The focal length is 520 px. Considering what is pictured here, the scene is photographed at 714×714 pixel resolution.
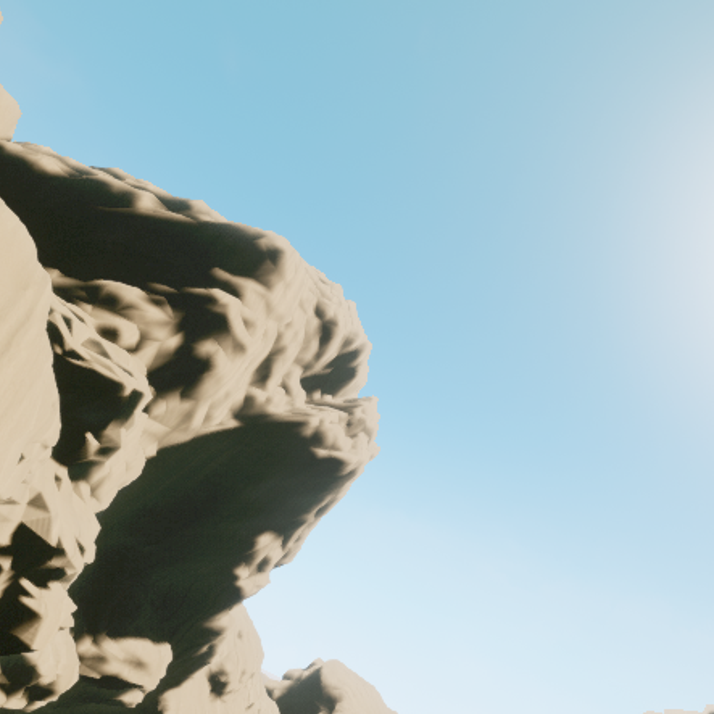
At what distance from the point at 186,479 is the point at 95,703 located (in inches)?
703

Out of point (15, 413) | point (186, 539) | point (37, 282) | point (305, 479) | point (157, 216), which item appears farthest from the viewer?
point (305, 479)

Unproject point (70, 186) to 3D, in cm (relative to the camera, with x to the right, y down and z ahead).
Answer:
(-1434, -832, 2812)

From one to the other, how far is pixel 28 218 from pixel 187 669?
34.2m

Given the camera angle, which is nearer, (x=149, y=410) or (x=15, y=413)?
(x=15, y=413)

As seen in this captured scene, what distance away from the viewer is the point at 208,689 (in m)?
41.9

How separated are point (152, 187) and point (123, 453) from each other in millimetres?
16076

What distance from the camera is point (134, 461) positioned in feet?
78.0

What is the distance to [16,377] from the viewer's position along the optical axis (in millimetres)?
12235

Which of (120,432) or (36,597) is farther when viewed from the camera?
(120,432)

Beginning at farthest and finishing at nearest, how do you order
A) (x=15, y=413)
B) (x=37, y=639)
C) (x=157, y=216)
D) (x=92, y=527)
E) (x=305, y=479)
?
(x=305, y=479)
(x=157, y=216)
(x=92, y=527)
(x=37, y=639)
(x=15, y=413)

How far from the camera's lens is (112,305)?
23782 mm

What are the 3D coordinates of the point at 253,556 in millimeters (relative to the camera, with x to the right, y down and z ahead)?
(-7782, 15335, 38061)

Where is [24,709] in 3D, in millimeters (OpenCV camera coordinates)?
(-17621, 18861, 26385)

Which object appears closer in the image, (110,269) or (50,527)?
(50,527)

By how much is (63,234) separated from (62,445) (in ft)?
38.7

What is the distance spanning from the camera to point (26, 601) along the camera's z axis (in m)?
16.9

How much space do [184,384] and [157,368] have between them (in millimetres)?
1744

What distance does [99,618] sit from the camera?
31036 mm

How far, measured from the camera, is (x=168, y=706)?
3714 centimetres

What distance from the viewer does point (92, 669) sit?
97.7 feet

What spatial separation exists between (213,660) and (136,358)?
30.0 meters

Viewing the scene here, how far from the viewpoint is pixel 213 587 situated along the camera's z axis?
3729 centimetres
